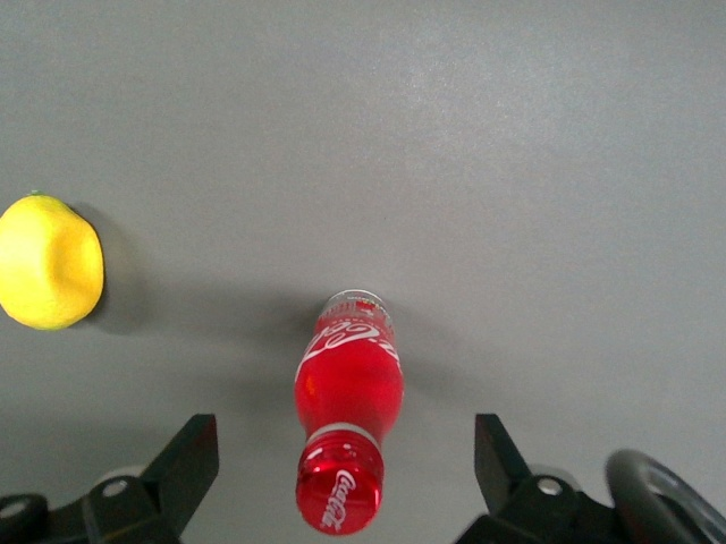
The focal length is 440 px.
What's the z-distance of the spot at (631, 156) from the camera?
about 29.2 cm
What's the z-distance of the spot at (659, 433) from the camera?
about 32.6 cm
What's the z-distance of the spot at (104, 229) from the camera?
about 29.2 cm
